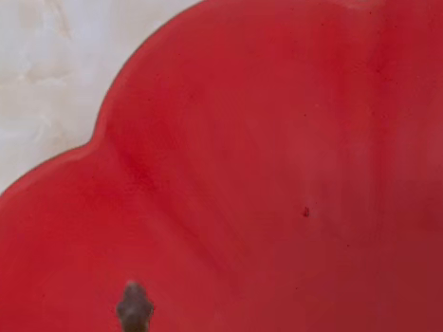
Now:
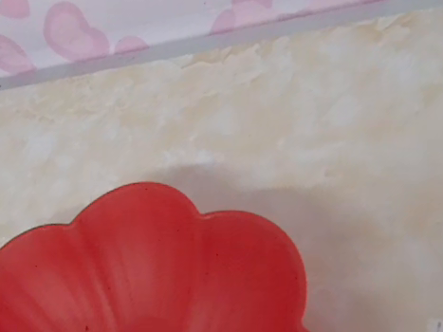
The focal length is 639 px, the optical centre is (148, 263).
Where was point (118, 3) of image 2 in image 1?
out of view
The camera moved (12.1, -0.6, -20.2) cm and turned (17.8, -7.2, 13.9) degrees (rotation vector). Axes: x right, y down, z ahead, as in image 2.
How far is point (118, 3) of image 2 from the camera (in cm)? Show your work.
Same point in image 1: out of view, so can't triangulate
Depth by eye ≈ 52.2 cm
